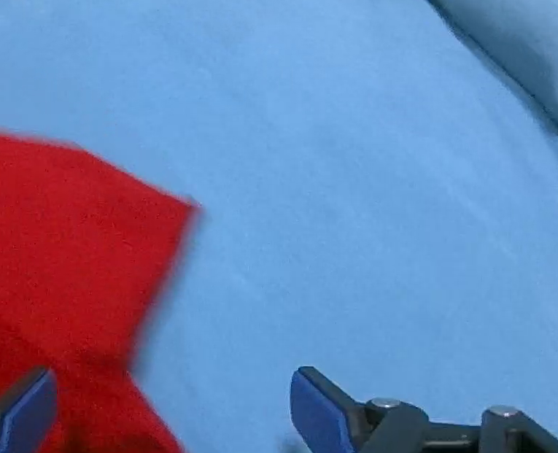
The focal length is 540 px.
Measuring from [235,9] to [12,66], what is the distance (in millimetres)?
237

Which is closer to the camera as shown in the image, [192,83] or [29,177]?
[29,177]

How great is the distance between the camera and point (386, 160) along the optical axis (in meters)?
0.337

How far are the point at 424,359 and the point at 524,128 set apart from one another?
246mm

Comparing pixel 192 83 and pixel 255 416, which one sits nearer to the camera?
pixel 255 416

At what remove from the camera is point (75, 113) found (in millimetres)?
341

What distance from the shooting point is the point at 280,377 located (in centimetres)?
21.1

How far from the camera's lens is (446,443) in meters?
0.091

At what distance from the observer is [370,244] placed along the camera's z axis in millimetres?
279

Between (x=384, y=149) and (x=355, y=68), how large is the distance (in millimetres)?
122

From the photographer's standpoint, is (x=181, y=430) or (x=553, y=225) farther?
(x=553, y=225)

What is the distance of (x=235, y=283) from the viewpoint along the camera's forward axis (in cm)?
24.7

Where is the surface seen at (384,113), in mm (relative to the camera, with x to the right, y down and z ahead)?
(77, -81, 383)

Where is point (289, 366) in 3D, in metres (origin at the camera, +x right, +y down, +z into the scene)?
(0.005, 0.056, 0.216)

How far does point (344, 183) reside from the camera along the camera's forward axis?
31.6cm

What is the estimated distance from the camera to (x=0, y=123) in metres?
0.323

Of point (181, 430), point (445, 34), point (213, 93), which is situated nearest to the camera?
point (181, 430)

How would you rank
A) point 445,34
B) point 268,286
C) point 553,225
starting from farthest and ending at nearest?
1. point 445,34
2. point 553,225
3. point 268,286

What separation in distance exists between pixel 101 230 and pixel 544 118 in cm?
34.3

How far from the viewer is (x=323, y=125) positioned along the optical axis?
36.2 cm

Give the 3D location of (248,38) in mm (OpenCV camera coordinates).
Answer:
(-23, -168, 471)

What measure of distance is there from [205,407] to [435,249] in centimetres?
15.1

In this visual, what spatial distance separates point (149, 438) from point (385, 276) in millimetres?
138
